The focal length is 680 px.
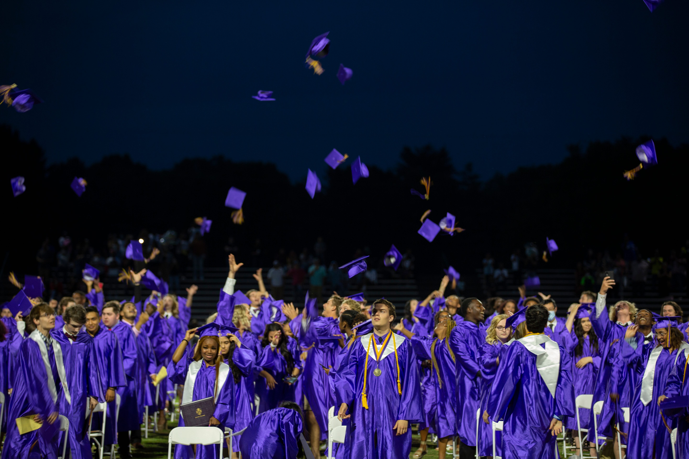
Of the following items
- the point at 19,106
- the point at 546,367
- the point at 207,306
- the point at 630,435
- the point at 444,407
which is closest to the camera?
the point at 546,367

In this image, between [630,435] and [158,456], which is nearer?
[630,435]

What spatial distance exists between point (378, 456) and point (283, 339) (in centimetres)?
264

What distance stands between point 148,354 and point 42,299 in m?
1.66

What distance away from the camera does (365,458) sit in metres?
5.28

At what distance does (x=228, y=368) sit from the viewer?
6.29m

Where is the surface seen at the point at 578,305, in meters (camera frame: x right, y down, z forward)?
(3.11, 1.01, 9.10)

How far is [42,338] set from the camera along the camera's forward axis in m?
6.52

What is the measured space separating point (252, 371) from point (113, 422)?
2.01 m

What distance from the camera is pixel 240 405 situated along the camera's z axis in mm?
6707

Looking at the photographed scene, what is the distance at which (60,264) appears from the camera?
2283 cm

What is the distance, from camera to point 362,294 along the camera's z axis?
8.91m

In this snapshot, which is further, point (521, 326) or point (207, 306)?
point (207, 306)

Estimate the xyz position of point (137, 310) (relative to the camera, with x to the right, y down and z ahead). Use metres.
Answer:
(-3.24, 1.27, 10.70)

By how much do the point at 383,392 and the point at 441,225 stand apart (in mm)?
10833

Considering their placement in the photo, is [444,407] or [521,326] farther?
[444,407]

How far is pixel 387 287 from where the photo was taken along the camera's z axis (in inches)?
961

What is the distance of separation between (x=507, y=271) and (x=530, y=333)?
2079 centimetres

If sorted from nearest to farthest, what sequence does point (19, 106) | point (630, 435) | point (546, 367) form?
point (546, 367) < point (630, 435) < point (19, 106)

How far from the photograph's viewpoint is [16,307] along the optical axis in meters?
8.62

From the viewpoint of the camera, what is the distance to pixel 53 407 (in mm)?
6035

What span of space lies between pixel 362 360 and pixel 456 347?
1923mm

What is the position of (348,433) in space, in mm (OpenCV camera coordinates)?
(30, 1642, 5480)
